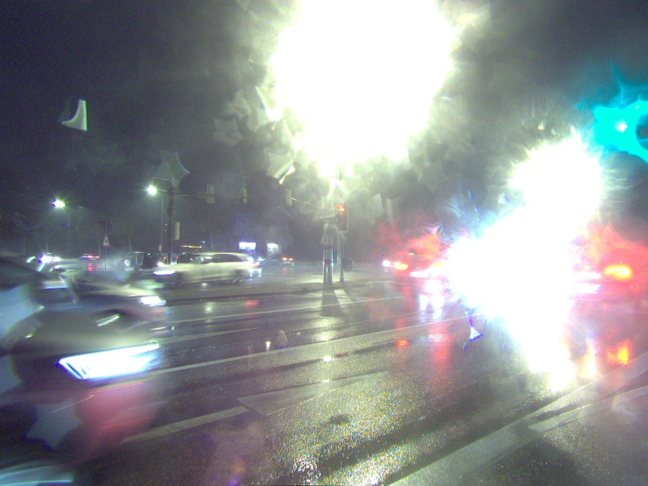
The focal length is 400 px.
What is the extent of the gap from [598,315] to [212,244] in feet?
184

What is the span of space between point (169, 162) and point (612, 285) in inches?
946

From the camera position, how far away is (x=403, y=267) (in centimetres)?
1119

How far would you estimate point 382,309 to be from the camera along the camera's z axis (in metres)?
9.56

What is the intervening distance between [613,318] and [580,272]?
4.34 ft

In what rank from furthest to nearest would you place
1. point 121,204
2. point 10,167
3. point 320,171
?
point 121,204 → point 10,167 → point 320,171

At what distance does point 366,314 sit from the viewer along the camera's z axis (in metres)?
8.73

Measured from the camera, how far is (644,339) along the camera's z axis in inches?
267

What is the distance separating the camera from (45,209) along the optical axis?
33.5 m

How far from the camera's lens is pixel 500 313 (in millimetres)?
9256

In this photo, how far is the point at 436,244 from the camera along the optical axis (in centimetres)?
1116

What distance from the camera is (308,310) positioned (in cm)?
936

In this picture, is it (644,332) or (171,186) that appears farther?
(171,186)

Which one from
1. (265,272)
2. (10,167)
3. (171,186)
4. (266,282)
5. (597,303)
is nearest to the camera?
(597,303)

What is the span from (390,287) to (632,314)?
5585 millimetres

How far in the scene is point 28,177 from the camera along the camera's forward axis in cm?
3342

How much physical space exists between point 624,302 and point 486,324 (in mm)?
4501

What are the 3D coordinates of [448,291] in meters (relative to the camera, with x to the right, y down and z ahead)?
(3.31, 1.26, 10.79)

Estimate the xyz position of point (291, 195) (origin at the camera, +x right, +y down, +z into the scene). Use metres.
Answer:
(-2.77, -3.81, 33.38)

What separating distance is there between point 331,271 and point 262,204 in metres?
38.4

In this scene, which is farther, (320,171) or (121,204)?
(121,204)

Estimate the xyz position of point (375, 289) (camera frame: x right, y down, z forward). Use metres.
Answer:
(1.79, 1.57, 14.02)

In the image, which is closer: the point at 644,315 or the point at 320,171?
the point at 644,315
